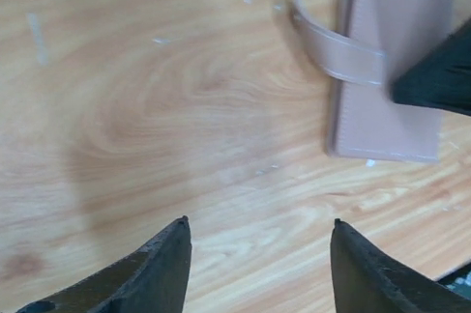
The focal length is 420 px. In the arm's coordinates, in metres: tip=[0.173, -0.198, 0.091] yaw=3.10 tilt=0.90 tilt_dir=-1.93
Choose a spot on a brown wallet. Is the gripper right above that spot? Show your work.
Brown wallet: at (395, 13)
Spot straight below the gripper: (203, 205)
Offset right in the picture ≈ 0.107 m
Offset up in the picture ≈ 0.113 m
Picture right, in the arm's axes = (cos(yaw), sin(yaw)) = (cos(3.10), sin(3.10)) = (-0.999, 0.042)
Picture up, in the arm's axes = (-sin(yaw), cos(yaw)) = (-0.042, -0.999)
Move = offset right × picture right + offset up × picture up = 0.107 × (-0.999, 0.042) + 0.113 × (-0.042, -0.999) = (-0.112, -0.108) m
Goal = tip + move = (0.173, -0.198) + (-0.112, -0.108) = (0.061, -0.306) m
Length of the move = √((-0.112)² + (-0.108)²) = 0.156 m
Lined up (within 0.02 m)? 0.156 ≥ 0.02, so no
